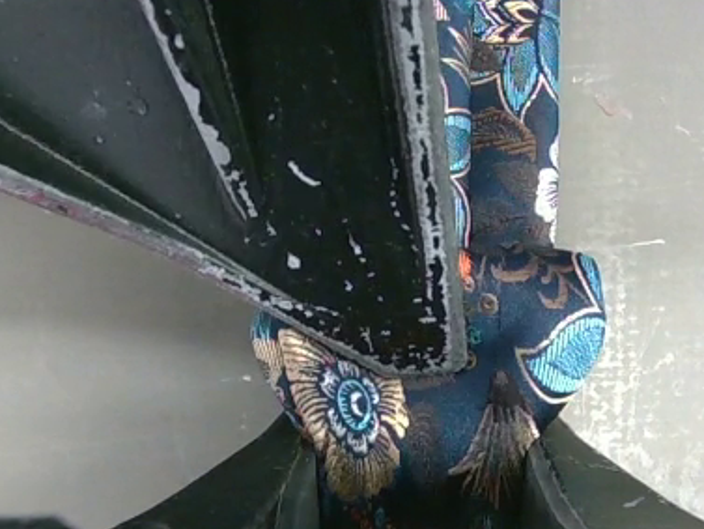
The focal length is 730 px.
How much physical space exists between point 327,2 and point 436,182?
0.080ft

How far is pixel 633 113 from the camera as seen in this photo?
0.144 meters

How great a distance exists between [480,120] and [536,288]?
0.038 m

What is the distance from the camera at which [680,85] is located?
143mm

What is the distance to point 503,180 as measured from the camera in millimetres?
130

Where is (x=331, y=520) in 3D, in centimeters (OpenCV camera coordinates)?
(-0.3, 3.9, 11.1)

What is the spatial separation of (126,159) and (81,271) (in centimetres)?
7.9

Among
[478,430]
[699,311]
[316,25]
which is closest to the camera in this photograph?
[316,25]

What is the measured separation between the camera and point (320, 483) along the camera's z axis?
0.354 ft

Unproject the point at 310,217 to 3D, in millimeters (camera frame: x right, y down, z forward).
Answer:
(-5, -5, 88)

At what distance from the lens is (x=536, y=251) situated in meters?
0.113

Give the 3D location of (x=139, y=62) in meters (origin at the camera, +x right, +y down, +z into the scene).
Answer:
(-0.021, -0.020, 0.077)

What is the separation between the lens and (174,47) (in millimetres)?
76

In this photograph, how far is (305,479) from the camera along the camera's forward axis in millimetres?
99

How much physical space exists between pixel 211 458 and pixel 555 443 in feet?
0.254

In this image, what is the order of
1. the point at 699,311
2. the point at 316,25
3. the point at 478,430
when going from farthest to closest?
the point at 699,311
the point at 478,430
the point at 316,25

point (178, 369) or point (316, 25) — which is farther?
point (178, 369)

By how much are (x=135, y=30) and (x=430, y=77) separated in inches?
1.18

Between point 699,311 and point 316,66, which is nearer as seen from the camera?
point 316,66

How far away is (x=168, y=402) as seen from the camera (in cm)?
15.2

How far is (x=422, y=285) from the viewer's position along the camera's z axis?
0.095m

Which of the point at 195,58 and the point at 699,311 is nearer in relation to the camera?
the point at 195,58

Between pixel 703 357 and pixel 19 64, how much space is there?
0.426 ft
